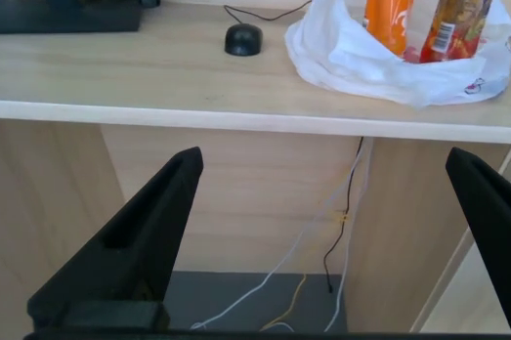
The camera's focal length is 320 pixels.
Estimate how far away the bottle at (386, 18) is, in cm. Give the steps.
Real size ~ 5.2 cm
Edge pixels: (366, 14), (405, 22)
Apparent size = sqrt((405 - 366)**2 + (22 - 14)**2) = 40 px
Distance from the camera = focal length * real size / apparent size = 320 * 5.2 / 40 = 41.6 cm
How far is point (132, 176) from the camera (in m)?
0.95
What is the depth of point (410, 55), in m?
0.46
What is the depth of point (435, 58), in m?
0.41
